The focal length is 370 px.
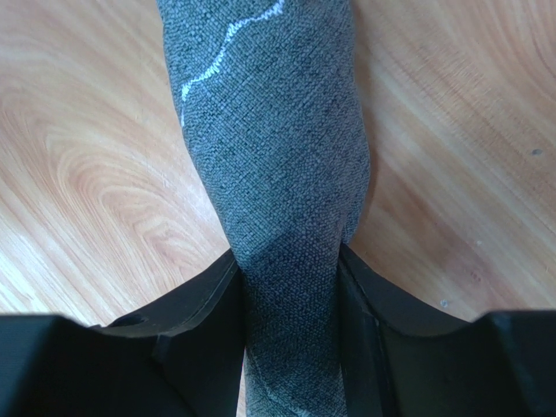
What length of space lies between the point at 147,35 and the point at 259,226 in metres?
0.105

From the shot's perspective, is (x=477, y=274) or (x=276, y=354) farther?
(x=477, y=274)

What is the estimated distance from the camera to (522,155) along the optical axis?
0.128 metres

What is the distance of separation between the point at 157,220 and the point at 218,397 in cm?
10.6

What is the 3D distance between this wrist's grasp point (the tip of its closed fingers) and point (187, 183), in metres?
0.056

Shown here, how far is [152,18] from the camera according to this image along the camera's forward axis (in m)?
0.158

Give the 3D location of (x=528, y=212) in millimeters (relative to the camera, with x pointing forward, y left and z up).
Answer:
(131, -91, -2)

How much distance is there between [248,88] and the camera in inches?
4.02

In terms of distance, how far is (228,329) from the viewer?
96 millimetres

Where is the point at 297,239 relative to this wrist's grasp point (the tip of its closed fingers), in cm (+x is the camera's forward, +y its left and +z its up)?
(-3.8, 0.0, 0.7)

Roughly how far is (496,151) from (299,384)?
0.346ft

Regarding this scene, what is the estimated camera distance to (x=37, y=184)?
0.624 ft

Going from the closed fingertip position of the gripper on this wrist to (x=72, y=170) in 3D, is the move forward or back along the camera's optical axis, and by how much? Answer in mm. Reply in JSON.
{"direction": "forward", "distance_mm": 33}

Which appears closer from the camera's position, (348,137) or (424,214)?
(348,137)

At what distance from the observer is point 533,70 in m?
0.123

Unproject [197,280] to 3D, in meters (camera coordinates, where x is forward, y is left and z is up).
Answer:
(0.102, 0.022, -0.020)

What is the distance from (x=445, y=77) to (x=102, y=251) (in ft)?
0.559

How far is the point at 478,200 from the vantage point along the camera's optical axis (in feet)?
0.442

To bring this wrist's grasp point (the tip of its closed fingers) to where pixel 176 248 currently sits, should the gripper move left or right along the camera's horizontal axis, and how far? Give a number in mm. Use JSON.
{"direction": "left", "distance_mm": 53}

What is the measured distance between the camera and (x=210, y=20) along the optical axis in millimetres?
99

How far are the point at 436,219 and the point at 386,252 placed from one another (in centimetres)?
2.3

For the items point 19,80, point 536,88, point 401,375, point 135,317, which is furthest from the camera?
point 19,80

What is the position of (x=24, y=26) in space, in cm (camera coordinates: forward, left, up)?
(17.6, 11.7, 8.4)

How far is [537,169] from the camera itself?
12.7 centimetres

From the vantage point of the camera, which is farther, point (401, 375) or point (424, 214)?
point (424, 214)

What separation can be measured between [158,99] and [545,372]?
0.539 ft

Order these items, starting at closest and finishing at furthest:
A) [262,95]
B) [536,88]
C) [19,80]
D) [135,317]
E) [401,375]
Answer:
[401,375]
[135,317]
[262,95]
[536,88]
[19,80]
